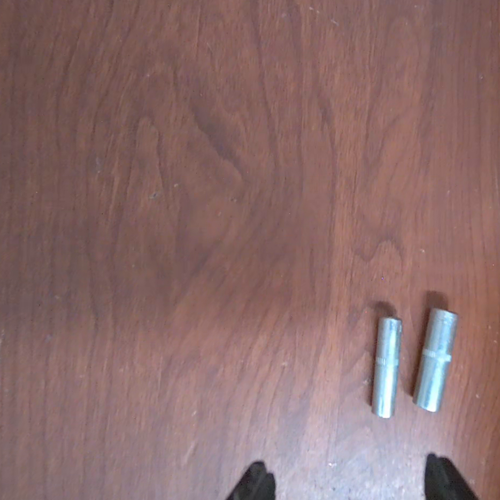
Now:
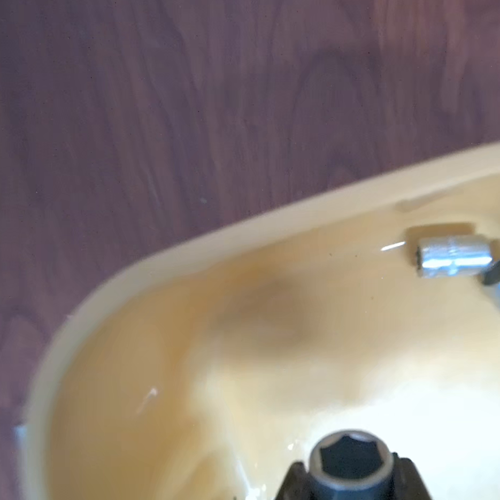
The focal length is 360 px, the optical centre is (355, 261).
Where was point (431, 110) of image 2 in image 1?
out of view
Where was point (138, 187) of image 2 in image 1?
[496, 176]
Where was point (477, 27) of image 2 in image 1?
out of view
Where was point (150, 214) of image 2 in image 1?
[499, 196]
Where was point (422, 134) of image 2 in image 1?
out of view
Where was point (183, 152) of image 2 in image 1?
out of view
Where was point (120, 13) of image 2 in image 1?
out of view
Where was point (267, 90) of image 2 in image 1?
out of view
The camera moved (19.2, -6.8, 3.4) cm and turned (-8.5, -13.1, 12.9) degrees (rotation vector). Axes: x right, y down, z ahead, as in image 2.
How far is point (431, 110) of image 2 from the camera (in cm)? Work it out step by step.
Match in image 1: out of view, so can't triangulate
Estimated depth: about 13.6 cm
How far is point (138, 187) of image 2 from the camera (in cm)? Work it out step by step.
Match in image 1: (496, 176)
Lens distortion: small, but non-square pixels can throw off triangulation
Estimated depth: about 13.8 cm
